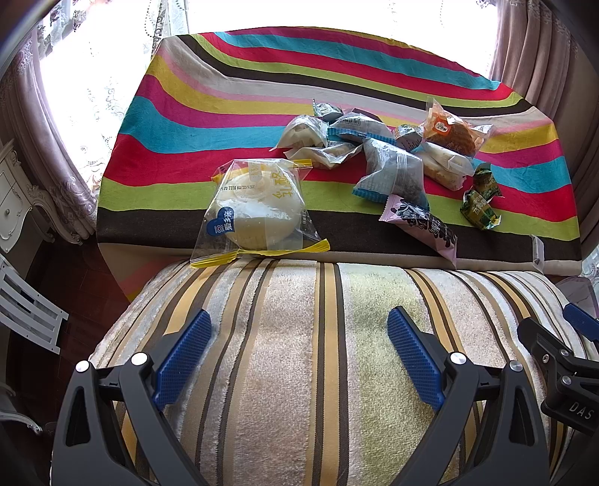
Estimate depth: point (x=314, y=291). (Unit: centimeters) 12.8 cm.
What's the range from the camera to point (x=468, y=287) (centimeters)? 13.5 cm.
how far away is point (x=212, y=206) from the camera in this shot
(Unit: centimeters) 15.6 cm.
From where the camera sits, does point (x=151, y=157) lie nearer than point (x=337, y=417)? No.
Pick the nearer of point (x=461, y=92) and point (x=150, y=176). Point (x=150, y=176).
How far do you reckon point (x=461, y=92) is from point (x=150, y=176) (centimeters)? 74.7 cm.
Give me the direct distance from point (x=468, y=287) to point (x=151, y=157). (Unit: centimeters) 39.2 cm.
